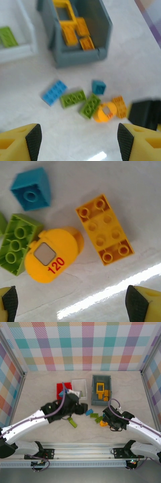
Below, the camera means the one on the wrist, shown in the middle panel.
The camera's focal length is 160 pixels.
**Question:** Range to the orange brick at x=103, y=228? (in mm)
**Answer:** 153

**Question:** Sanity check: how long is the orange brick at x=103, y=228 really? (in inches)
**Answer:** 2.4

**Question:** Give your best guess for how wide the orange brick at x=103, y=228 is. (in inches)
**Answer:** 1.2

